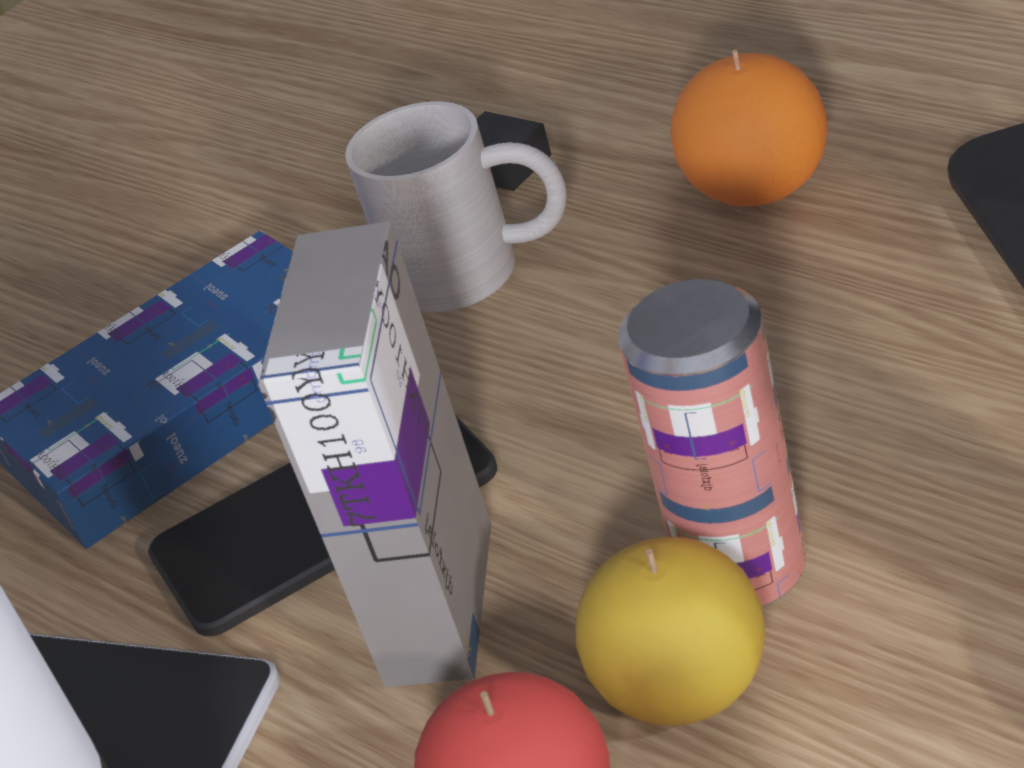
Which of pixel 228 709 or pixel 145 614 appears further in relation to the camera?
pixel 145 614

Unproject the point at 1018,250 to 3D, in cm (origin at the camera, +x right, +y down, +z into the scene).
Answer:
(23.4, -6.2, 85.9)

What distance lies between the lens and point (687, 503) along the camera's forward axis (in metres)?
0.706

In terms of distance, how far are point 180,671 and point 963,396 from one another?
1.167ft

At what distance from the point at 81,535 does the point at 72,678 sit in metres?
0.089

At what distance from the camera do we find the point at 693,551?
688 mm

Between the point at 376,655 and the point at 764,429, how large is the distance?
7.17 inches

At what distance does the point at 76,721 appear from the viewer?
53.7 cm

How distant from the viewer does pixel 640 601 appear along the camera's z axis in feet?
2.208

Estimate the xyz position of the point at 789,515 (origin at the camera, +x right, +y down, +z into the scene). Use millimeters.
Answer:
(108, 51, 723)

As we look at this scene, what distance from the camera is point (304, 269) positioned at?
2.292 feet

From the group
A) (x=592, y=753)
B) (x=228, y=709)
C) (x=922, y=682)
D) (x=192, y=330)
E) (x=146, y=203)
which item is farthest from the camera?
(x=146, y=203)

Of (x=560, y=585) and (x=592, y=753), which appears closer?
(x=592, y=753)

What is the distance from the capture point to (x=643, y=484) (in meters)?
0.813

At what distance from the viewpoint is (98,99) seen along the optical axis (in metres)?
1.203

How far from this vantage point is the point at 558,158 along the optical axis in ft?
3.364

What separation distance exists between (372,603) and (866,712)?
0.192 m
